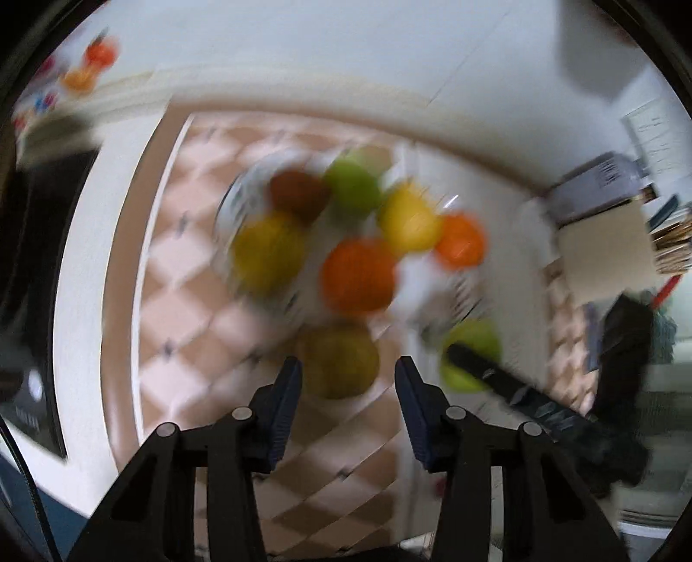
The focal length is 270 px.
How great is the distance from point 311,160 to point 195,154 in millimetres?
135

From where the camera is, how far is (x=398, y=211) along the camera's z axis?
216 mm

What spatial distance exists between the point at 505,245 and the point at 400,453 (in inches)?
12.29

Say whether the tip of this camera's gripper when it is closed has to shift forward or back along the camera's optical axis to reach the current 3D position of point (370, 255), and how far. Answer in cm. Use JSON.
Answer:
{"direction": "forward", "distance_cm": 7.4}

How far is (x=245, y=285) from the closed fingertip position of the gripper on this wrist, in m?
0.108

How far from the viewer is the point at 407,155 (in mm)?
309

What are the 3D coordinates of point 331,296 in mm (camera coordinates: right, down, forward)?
(-13, 2, 206)

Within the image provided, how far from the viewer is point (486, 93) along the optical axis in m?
0.239

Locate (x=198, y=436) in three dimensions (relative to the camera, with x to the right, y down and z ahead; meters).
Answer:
(-0.045, 0.043, 0.062)

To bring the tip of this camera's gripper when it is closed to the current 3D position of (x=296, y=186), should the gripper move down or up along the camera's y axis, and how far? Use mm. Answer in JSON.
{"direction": "up", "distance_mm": 119}

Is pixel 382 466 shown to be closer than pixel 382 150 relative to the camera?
Yes

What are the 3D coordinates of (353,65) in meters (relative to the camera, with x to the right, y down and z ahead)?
(0.007, -0.270, 0.228)

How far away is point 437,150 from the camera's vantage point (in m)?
0.327

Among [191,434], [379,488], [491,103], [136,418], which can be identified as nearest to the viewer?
[191,434]

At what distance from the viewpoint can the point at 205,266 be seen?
22.1 centimetres

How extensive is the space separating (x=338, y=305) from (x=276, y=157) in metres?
0.171

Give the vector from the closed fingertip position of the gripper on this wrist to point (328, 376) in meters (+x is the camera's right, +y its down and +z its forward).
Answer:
(-0.013, 0.020, 0.039)

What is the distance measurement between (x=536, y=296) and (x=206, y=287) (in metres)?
0.444

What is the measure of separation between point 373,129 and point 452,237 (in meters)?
0.185

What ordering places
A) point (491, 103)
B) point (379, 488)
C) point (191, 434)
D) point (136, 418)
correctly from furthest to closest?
point (491, 103) → point (379, 488) → point (136, 418) → point (191, 434)

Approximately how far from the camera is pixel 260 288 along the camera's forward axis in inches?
7.54

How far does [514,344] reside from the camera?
312 mm

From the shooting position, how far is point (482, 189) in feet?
1.118

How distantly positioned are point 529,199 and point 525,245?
0.101m

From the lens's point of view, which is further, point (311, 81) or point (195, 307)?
point (311, 81)

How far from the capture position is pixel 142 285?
0.199m

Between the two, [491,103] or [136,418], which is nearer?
[136,418]
